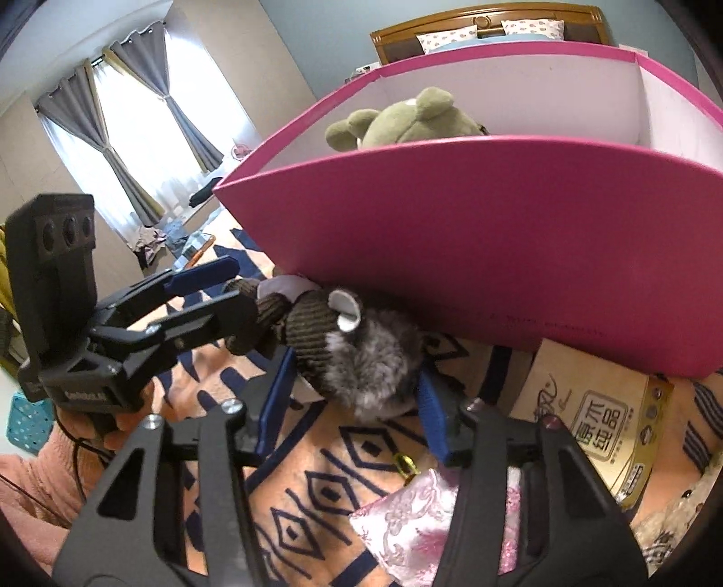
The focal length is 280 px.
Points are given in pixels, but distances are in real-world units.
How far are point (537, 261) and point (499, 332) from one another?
0.161 feet

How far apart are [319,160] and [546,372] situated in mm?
108

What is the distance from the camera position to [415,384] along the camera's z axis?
9.4 centimetres

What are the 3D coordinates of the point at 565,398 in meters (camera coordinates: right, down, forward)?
(0.074, 0.040, 0.068)

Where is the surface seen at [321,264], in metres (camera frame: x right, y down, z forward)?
(-0.015, -0.009, 0.145)

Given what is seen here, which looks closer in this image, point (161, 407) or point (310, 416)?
point (310, 416)

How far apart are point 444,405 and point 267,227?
120 mm

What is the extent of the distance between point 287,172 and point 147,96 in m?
2.72

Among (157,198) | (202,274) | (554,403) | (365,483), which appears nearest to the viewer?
(554,403)

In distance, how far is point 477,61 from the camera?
181mm

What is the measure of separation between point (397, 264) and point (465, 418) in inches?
2.51

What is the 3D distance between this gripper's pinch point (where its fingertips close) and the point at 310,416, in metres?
0.04

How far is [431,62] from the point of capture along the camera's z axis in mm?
207

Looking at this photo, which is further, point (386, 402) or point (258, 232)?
point (258, 232)

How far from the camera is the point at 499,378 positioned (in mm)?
106

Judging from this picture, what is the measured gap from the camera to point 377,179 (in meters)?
0.08

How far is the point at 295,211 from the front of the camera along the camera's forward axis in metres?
0.12

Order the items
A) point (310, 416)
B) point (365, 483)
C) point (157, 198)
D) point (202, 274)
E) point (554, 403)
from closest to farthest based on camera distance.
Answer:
point (554, 403), point (365, 483), point (310, 416), point (202, 274), point (157, 198)

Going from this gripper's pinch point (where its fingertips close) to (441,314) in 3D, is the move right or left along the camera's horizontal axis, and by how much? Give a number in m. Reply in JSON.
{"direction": "right", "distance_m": 0.041}

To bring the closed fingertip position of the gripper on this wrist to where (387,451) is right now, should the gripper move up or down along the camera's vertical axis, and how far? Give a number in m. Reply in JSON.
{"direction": "down", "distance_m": 0.040}

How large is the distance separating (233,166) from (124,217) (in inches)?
43.03

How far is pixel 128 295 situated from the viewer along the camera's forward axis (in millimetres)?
146

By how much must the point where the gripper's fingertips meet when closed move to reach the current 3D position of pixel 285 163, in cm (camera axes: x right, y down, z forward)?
(-4.7, -12.2, 5.2)

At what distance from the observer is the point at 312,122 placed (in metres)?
0.19

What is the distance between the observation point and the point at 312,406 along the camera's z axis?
0.457 feet

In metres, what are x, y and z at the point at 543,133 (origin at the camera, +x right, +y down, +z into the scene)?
(0.198, -0.153, 0.203)

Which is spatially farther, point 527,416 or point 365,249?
point 365,249
